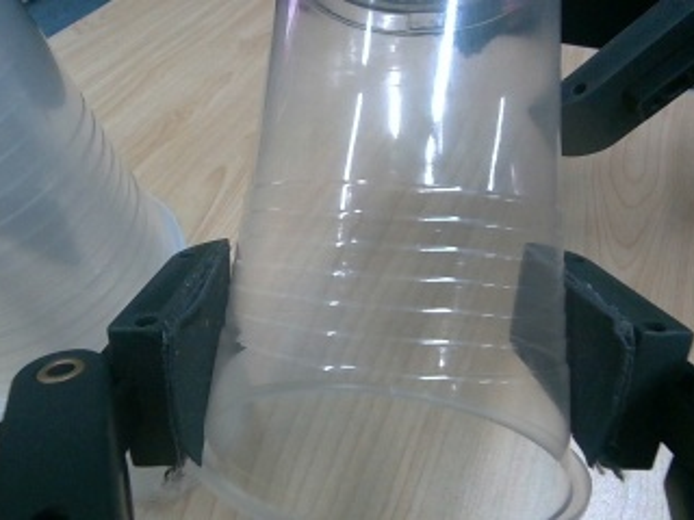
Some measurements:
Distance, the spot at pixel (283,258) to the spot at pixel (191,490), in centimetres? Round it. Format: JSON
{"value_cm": 13}
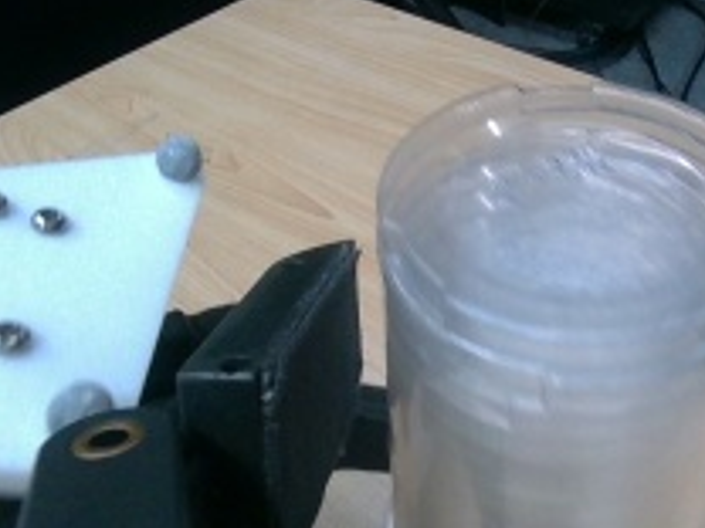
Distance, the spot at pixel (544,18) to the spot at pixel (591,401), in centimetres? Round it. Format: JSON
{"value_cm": 178}
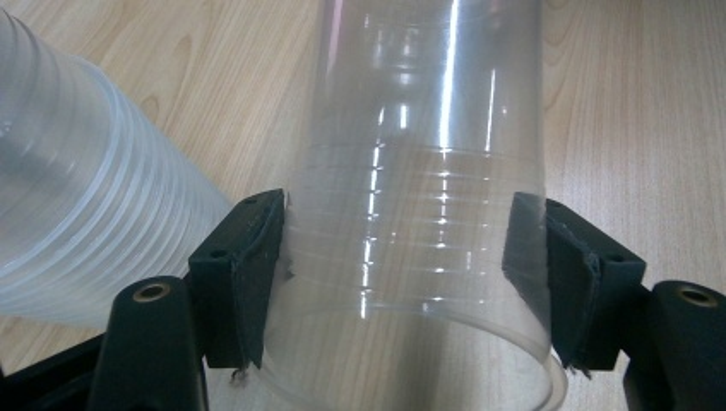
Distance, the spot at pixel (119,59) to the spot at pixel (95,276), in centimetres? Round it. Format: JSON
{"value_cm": 20}
